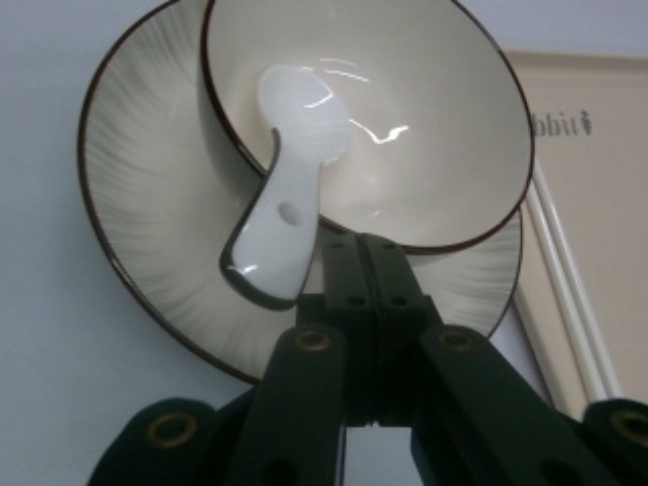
Looking through the camera, pixel 92,438 is about 14 centimetres away.
Of pixel 399,294 and pixel 128,132, the lower depth value goes to pixel 399,294.
Looking through the camera, the bowl seen at 434,112 is about 18 centimetres away.
The estimated depth of pixel 104,377 from the camera is 15 centimetres.
Of pixel 624,158 and pixel 497,258, the camera is farther from pixel 624,158.
Measured from the camera, pixel 17,57 is 18 centimetres away.
